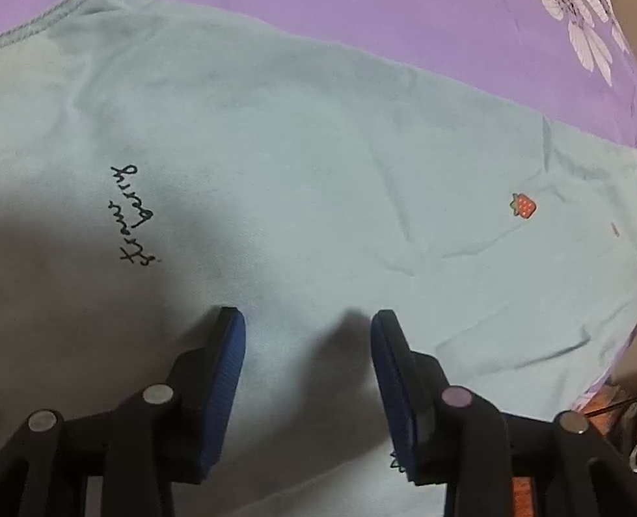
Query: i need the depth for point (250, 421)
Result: approx. 11.6 centimeters
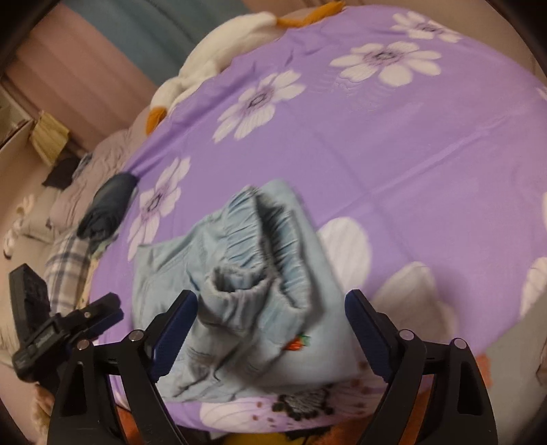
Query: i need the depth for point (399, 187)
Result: approx. 15.7 centimeters
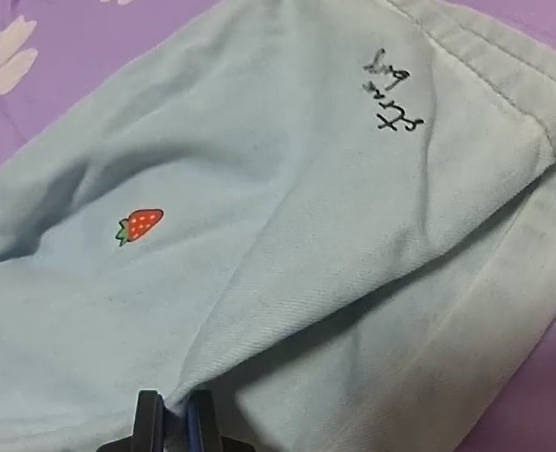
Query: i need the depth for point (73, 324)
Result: approx. 16.1 centimeters
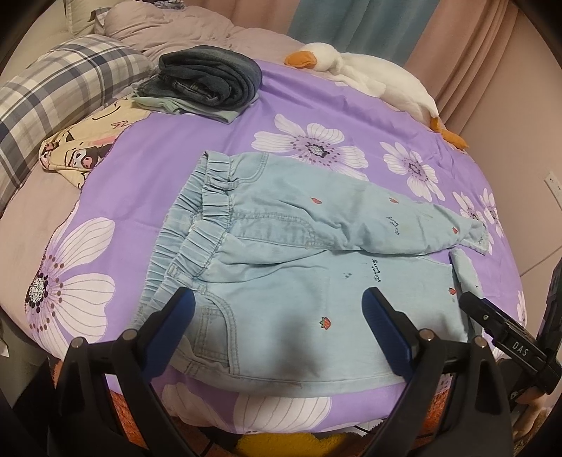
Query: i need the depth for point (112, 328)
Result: approx. 13.6 centimeters
